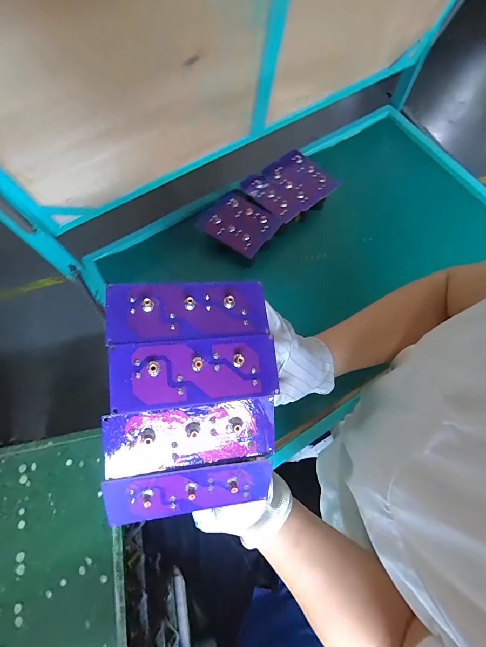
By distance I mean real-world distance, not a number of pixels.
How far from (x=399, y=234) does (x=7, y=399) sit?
5.729ft

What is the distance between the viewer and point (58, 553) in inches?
26.85

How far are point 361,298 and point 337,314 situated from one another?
0.267 feet

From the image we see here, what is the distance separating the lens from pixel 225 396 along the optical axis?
0.254 meters

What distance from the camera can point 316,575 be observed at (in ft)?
0.936

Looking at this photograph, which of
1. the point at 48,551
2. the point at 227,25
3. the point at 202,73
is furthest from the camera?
the point at 48,551

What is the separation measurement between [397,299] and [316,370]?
0.495 ft

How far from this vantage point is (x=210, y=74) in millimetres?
489

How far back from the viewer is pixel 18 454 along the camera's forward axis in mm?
760

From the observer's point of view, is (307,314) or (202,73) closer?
(202,73)

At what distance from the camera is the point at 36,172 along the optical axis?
407 mm

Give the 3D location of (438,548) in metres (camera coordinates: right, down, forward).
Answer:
(0.115, 0.132, 0.177)

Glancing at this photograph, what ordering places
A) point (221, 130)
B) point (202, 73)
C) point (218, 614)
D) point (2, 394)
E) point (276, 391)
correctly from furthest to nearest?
point (2, 394)
point (218, 614)
point (221, 130)
point (202, 73)
point (276, 391)

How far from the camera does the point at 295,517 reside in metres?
0.312

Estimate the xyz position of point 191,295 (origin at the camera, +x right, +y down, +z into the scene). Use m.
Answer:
(-0.045, -0.025, 0.269)

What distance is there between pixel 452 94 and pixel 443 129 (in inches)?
9.31

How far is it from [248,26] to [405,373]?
0.504 metres

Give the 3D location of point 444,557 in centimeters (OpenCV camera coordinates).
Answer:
(11.6, 13.5, 17.3)

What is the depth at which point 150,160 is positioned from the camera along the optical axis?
0.557m

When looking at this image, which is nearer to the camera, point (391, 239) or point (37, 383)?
point (391, 239)

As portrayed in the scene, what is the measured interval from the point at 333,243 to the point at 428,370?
597mm

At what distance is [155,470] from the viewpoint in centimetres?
24.2

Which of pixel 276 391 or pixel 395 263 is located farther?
pixel 395 263
